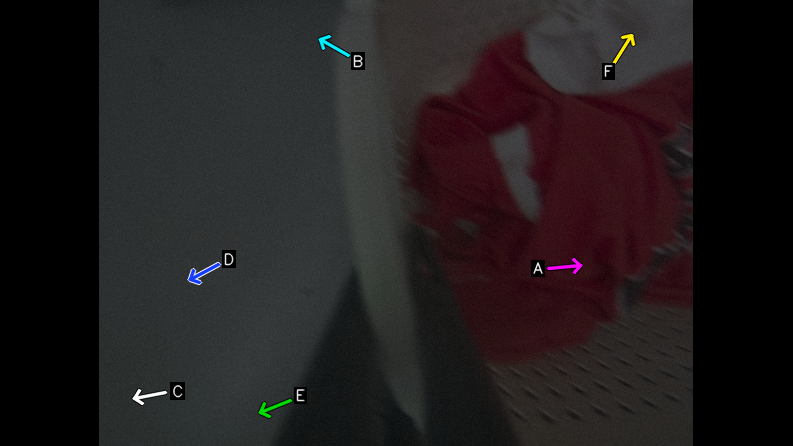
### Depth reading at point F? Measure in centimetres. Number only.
18.0

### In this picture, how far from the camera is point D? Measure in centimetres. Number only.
24.6

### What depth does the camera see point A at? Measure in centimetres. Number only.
16.7

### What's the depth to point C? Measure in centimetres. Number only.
25.2

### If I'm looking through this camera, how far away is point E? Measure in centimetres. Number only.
25.1

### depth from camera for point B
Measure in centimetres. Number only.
23.5

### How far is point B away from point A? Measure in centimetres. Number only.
23.1

